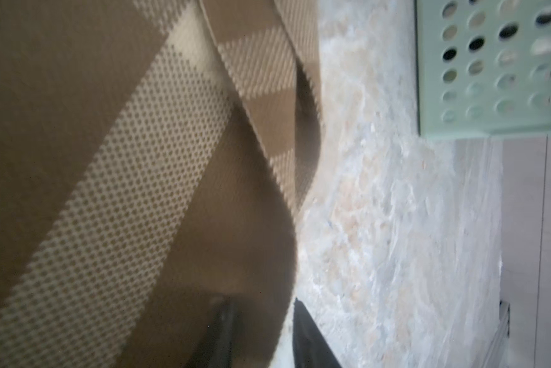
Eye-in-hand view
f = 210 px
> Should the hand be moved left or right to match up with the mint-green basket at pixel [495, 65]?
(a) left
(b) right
b
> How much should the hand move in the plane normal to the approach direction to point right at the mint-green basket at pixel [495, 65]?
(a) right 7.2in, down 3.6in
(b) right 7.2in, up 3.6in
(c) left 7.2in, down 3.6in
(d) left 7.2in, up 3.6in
b
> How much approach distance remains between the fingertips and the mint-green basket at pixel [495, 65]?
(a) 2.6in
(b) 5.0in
b
